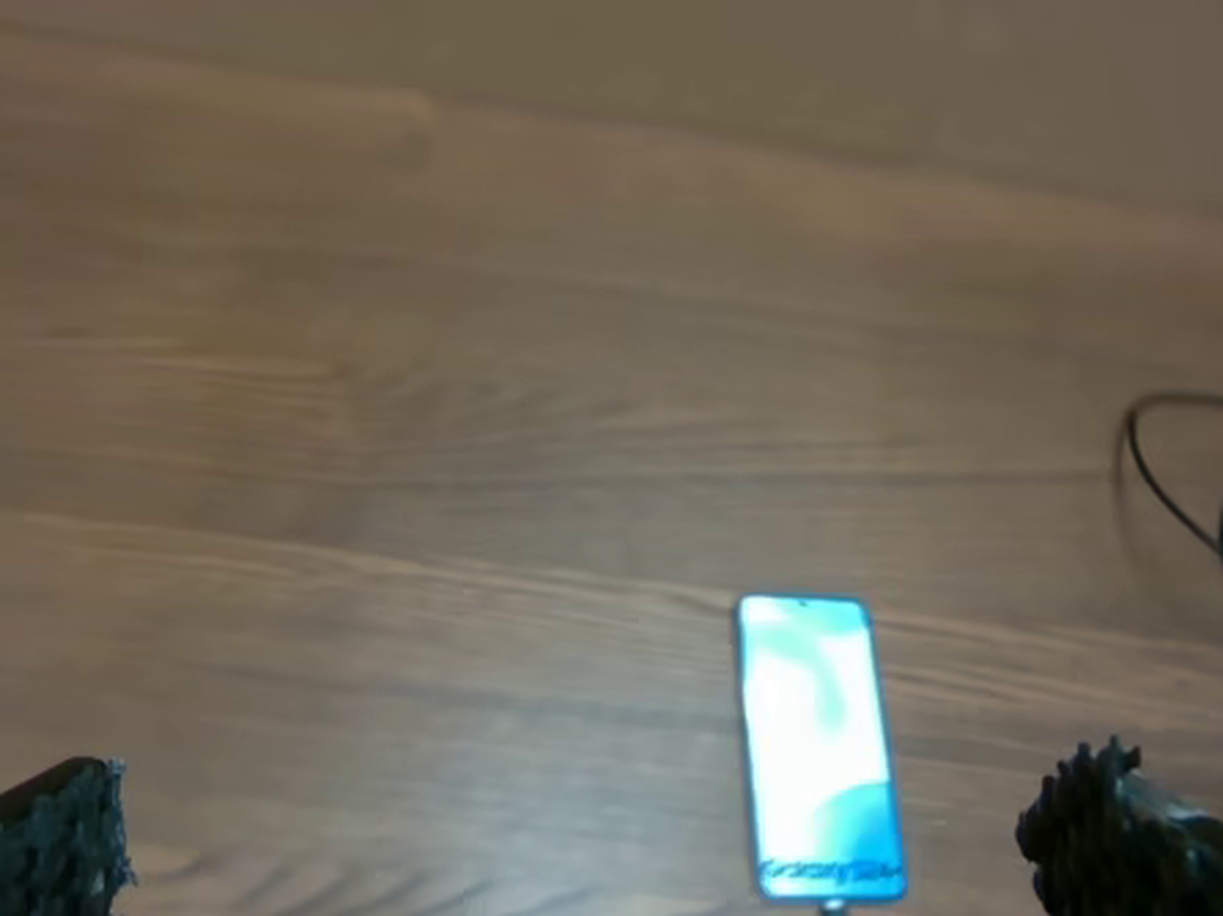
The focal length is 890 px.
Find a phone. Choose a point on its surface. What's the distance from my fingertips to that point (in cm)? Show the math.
Where the fingertips would meet: at (544, 810), depth ≈ 9.5 cm
Phone: at (829, 846), depth ≈ 44.6 cm
Ahead = object depth - fingertip depth = 44.6 - 9.5 = 35.1 cm
Right of the fingertips ≈ 14.0 cm
Down from the fingertips ≈ 14.3 cm
Total distance = √(ahead² + right² + down²) = √(35.1² + 14.0² + 14.3²) = 40.4 cm
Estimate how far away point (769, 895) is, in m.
0.434
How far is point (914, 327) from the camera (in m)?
0.615
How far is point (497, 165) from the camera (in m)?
0.635
